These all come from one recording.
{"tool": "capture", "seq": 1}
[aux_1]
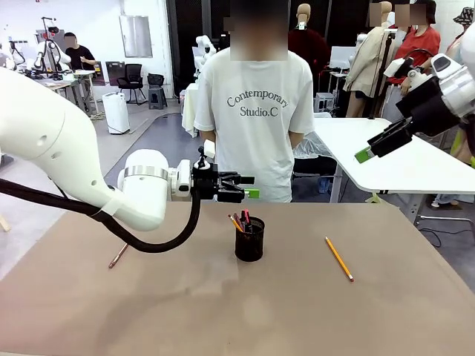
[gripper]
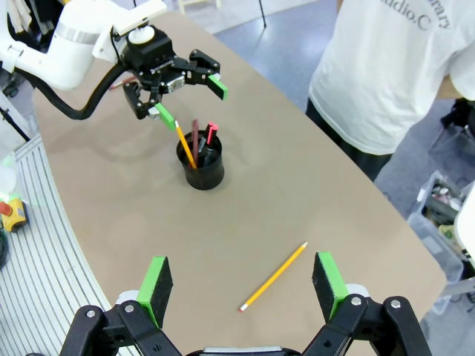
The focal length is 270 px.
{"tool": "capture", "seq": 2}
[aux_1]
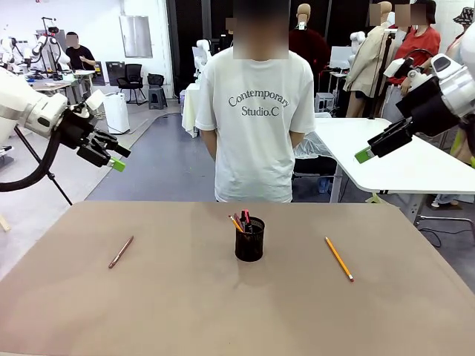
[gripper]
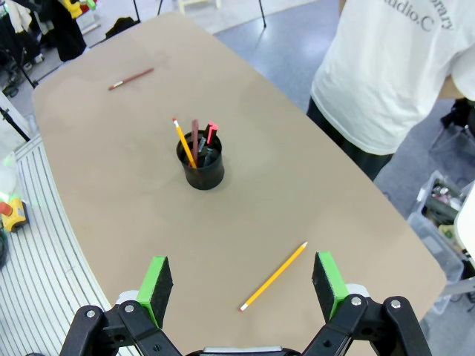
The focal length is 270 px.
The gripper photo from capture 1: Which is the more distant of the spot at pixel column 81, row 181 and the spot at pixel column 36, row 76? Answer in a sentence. It would be the spot at pixel column 81, row 181.
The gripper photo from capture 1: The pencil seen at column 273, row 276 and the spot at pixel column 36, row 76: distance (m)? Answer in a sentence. That's roughly 0.600 m.
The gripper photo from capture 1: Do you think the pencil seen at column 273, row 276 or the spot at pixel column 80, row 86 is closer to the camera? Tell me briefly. The pencil seen at column 273, row 276.
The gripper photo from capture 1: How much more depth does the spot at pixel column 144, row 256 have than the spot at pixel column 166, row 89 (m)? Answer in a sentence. That's about 0.116 m.
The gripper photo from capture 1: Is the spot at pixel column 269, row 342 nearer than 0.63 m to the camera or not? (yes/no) yes
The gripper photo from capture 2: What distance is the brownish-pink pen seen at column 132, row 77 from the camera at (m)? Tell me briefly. 0.683 m from the camera.
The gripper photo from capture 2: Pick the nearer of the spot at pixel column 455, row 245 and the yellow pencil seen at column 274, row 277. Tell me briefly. The yellow pencil seen at column 274, row 277.
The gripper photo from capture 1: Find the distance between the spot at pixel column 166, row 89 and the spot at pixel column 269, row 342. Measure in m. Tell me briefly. 0.467 m
